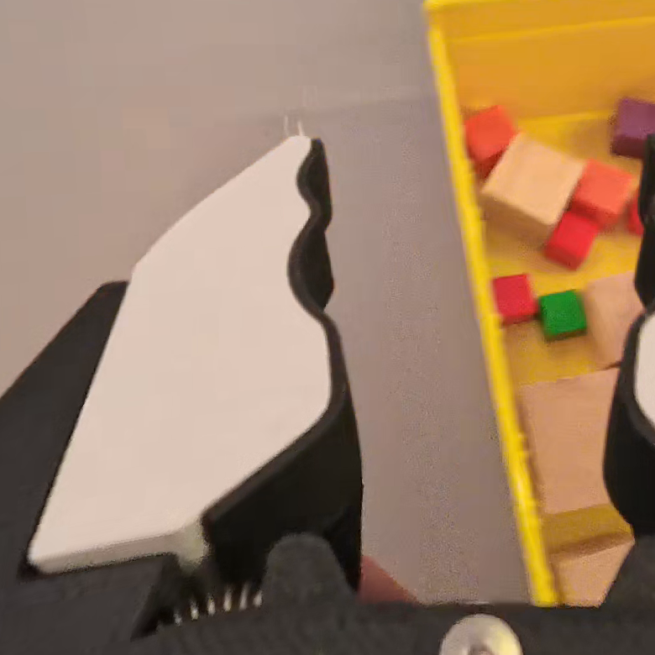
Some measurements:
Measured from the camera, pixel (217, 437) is 7.7 centimeters away.
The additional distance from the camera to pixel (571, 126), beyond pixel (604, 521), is 5.6 centimeters.
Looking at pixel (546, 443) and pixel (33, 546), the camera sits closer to pixel (33, 546).
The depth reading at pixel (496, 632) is 5.5 centimeters.
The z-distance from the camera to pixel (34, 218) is 39.3 centimeters.
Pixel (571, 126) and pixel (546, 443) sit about 18.8 centimeters from each other.
